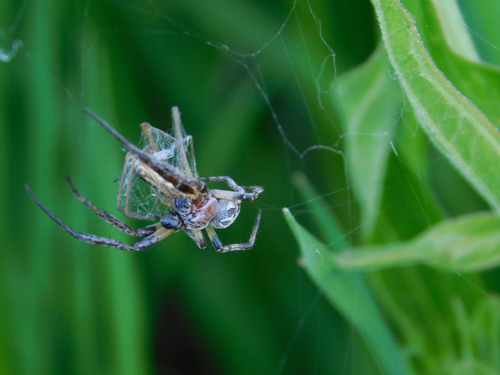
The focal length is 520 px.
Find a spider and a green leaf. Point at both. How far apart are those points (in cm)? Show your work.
Spider: pixel (168, 193), depth ~ 5.8 cm
Green leaf: pixel (369, 128), depth ~ 5.3 cm
Difference across the image ~ 2.2 cm
Depth difference = 5.8 - 5.3 = 0.5 cm
Straight-line distance = sqrt(difference across the image**2 + depth difference**2) = sqrt(2.2**2 + 0.5**2) = 2.3 cm
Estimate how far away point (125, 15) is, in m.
0.07
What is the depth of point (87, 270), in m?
0.06
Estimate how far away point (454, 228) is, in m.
0.04
